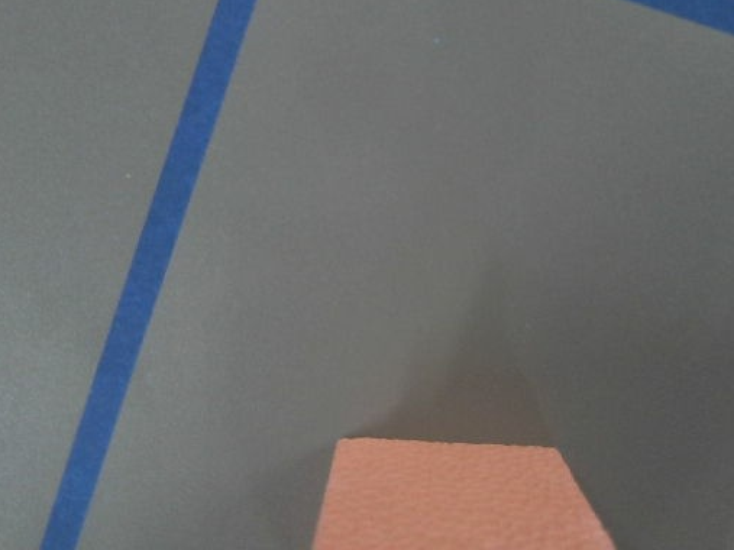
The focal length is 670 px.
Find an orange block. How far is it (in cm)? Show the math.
Pixel: (400, 495)
Edges: (326, 494), (581, 494)
Apparent size = 581 − 326 = 255 px
Actual size ≈ 5.9 cm
Distance from the camera = focal length × actual size ÷ apparent size = 670 × 5.9 ÷ 255 = 15.5 cm
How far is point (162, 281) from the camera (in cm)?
19.1
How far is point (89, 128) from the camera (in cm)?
19.0
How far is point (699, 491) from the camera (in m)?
0.185
